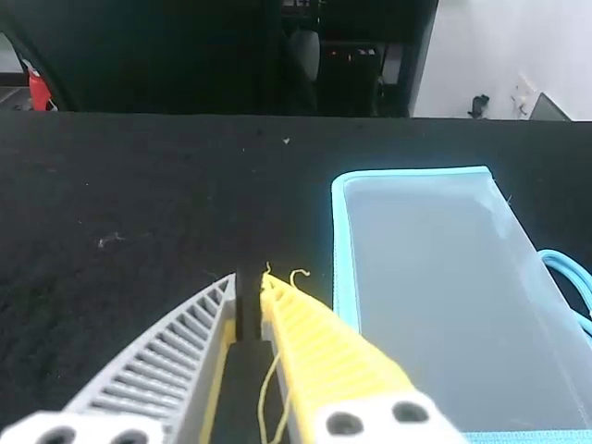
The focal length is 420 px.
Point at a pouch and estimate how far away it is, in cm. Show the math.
Location: (443, 288)
Edge pixels: (333, 301), (563, 297)
Size in pixels = √((563 - 333)² + (301 - 297)²) = 230 px
Physical size ≈ 14.2 cm
Depth = focal length × physical size / size in pixels = 420 × 14.2 / 230 = 25.9 cm
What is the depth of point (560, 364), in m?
0.218
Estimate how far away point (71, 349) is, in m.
0.241
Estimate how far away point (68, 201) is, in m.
0.343
